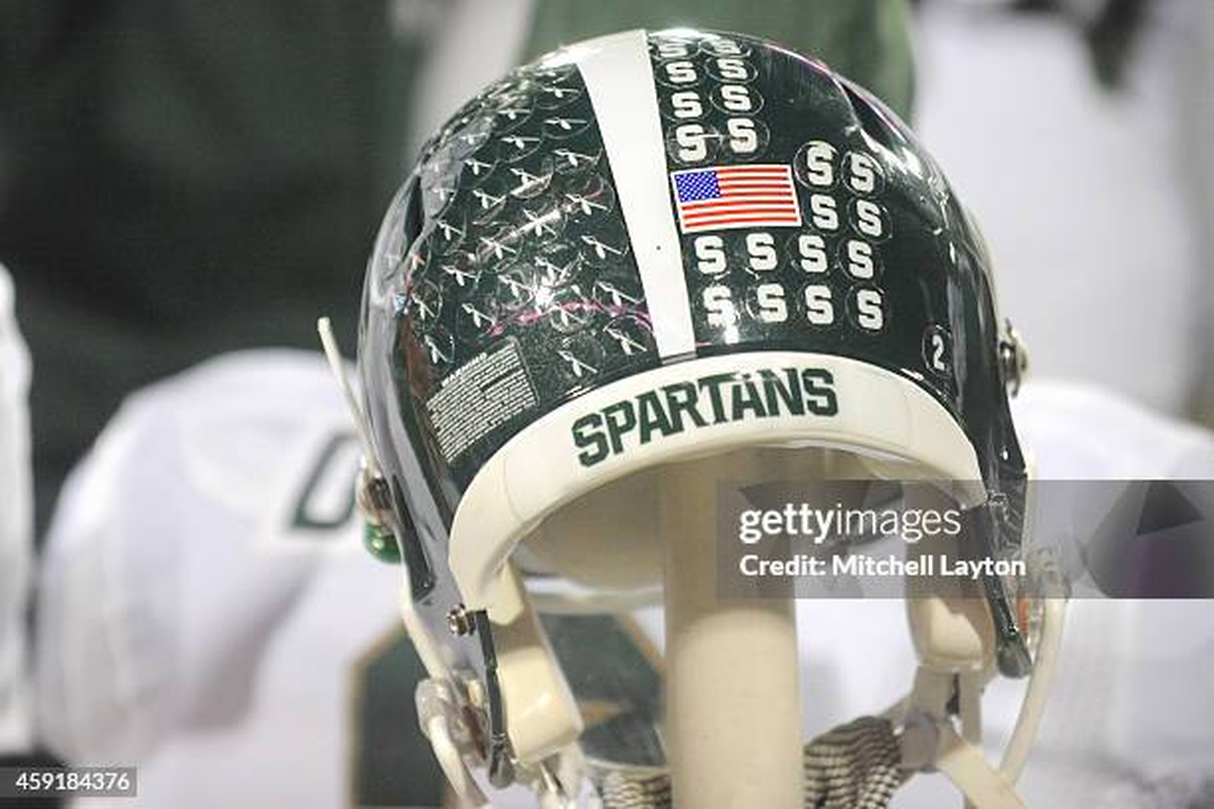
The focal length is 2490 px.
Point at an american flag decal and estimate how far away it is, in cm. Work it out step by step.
Pixel: (734, 199)
Edges: (675, 199), (796, 197)
Size in the image = √((796 - 675)² + (199 - 197)²) = 121 px
True size ≈ 4.6 cm
Depth = focal length × true size / size in the image = 2490 × 4.6 / 121 = 94.7 cm
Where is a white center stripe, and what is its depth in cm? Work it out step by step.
Pixel: (641, 179)
Edges: (609, 36), (681, 353)
Size in the image = √((681 - 609)² + (353 - 36)²) = 325 px
True size ≈ 12.5 cm
Depth = focal length × true size / size in the image = 2490 × 12.5 / 325 = 95.8 cm
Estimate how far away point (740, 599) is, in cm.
98.4
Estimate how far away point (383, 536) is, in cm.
108.2
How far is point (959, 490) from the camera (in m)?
0.964
